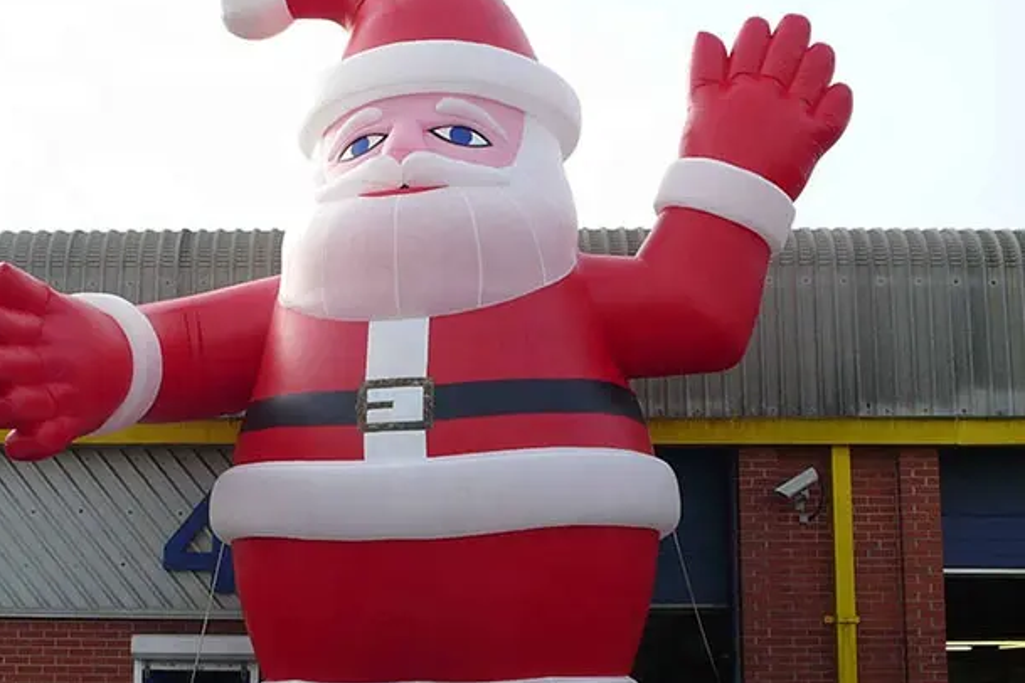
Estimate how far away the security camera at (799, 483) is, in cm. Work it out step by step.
Endpoints: (776, 494), (816, 470)
Physical size ≈ 30.2 cm
Apparent size = √((816 - 776)² + (494 - 470)²) = 47 px
Focal length ≈ 1450 px
Distance = focal length × physical size / apparent size = 1450 × 30.2 / 47 = 931.7 cm
